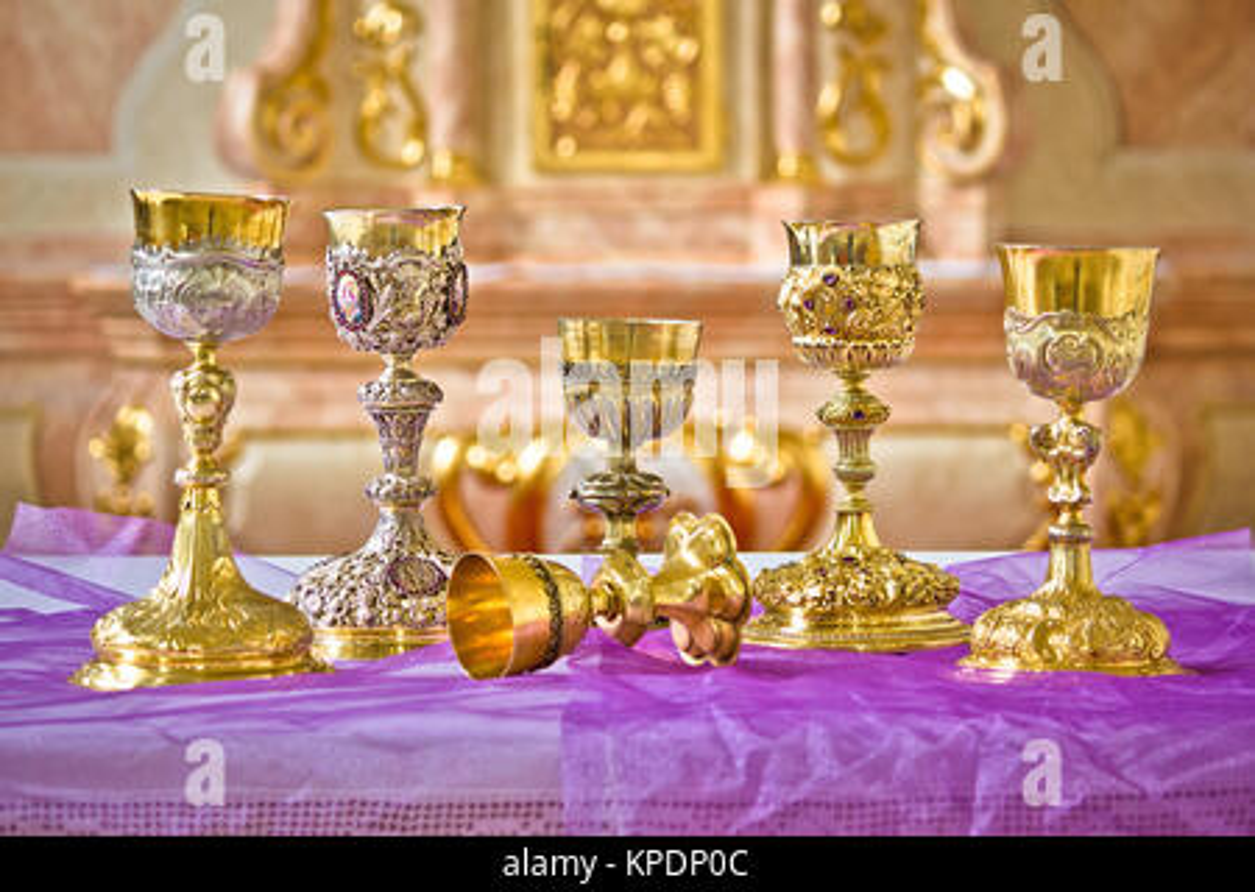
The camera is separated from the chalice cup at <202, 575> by 154 centimeters.
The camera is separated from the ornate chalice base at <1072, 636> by 155 centimeters.
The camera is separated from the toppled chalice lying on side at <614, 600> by 158 centimeters.
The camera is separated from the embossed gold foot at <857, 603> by 164 centimeters.
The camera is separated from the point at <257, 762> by 140 centimeters.
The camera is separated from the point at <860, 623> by 164 centimeters.
